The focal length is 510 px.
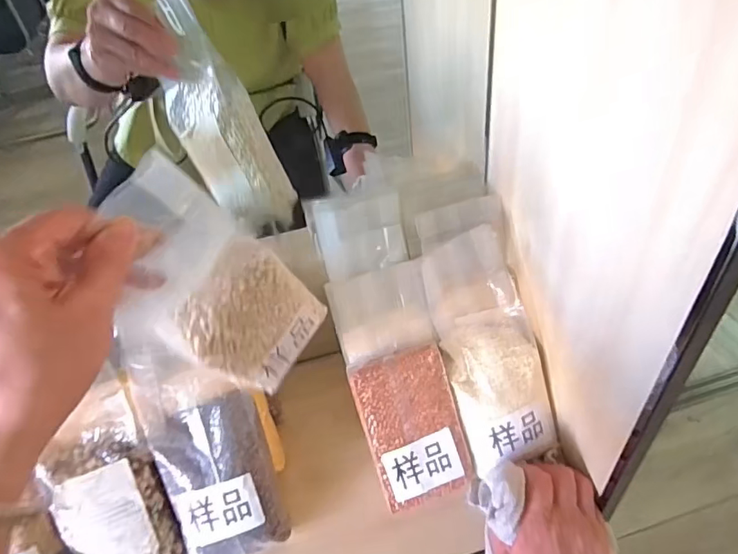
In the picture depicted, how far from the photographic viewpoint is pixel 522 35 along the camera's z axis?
39.7 cm

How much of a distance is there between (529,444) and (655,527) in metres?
0.833

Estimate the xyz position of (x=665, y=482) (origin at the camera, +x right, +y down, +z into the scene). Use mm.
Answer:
(658, 455, 1117)

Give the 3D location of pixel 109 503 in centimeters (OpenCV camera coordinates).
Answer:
(-22.2, 19.4, 44.3)

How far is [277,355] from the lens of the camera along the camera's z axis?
417mm

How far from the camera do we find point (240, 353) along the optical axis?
37.9cm

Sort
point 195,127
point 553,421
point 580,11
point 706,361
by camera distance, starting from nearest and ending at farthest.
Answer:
point 580,11 → point 553,421 → point 195,127 → point 706,361

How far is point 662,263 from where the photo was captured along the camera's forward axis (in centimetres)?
29.7

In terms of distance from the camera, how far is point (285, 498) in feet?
1.722

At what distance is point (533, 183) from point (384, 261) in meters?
0.185

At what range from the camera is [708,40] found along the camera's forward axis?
0.757ft

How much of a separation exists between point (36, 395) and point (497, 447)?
40.1cm

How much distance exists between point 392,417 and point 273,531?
154 millimetres

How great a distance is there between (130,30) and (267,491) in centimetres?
48.3

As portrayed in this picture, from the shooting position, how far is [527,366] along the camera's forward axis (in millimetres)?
497

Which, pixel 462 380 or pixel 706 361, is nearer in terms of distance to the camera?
pixel 462 380

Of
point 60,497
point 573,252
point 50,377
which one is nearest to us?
point 50,377

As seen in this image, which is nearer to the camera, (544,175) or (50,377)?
(50,377)

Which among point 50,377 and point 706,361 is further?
point 706,361

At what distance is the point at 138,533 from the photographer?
0.465m

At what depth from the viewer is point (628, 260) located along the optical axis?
32.8 cm

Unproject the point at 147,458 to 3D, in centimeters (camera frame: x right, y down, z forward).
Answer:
(-20.3, 16.7, 47.5)

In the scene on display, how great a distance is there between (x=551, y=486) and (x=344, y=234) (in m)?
0.309
